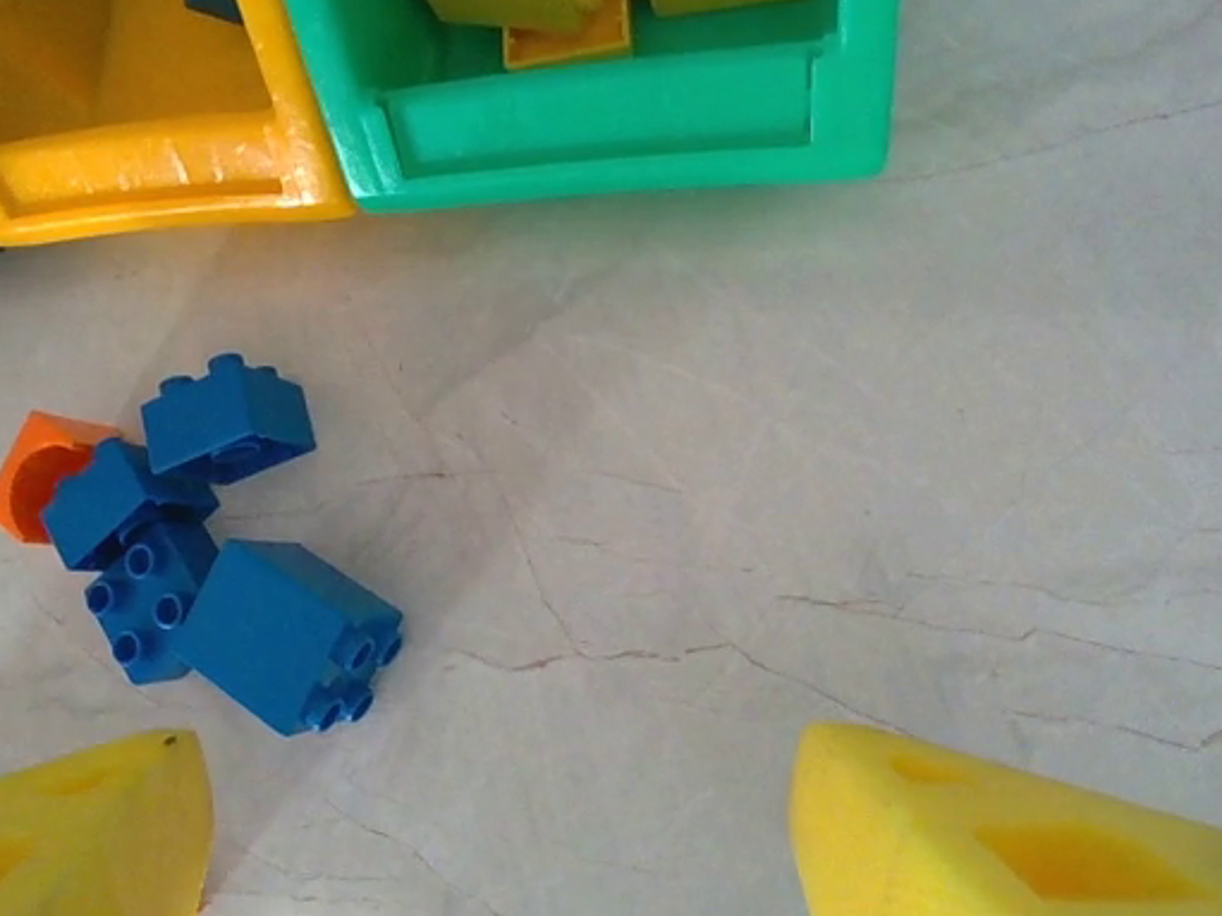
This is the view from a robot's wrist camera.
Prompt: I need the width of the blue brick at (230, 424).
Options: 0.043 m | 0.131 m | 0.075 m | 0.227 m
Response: 0.043 m

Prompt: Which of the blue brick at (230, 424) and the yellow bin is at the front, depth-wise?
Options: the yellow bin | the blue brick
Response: the blue brick

